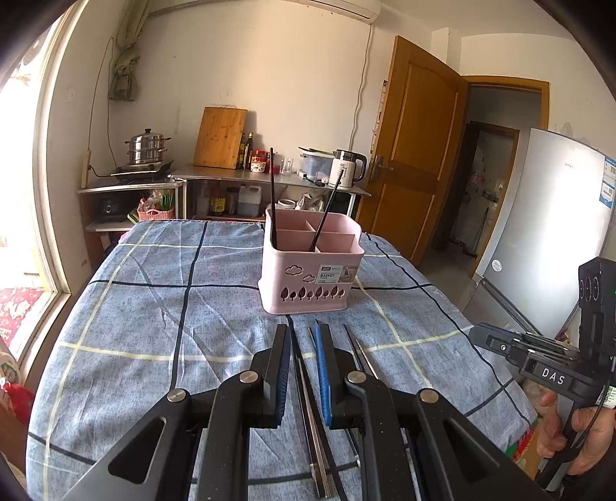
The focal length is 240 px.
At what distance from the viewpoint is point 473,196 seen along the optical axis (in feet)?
9.41

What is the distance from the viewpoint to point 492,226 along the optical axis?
2.17 meters

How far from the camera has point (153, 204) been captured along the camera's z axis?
113.1 centimetres

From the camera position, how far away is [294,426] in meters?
0.21

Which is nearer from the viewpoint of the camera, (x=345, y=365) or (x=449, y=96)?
(x=345, y=365)

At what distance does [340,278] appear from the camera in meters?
0.37

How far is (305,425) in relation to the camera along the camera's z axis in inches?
8.52

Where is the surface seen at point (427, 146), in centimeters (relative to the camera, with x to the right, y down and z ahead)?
(90.7, -91.5, 141.9)

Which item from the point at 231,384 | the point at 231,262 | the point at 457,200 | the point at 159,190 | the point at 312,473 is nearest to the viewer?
the point at 231,384

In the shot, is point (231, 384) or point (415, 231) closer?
point (231, 384)

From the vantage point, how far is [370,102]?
4.882ft

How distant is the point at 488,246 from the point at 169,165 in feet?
10.83

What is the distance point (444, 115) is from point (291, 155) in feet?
4.12

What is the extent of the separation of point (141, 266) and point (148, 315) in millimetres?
150

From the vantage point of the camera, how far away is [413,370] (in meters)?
0.30

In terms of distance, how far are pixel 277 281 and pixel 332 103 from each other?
1.69 metres

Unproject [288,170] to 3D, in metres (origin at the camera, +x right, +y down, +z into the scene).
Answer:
(-0.119, -0.709, 1.583)

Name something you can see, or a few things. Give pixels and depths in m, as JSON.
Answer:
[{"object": "pink basket", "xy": [310, 276], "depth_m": 0.353}, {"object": "blue checked cloth", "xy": [154, 308], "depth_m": 0.311}, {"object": "loose chopsticks", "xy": [308, 389], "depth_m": 0.258}]
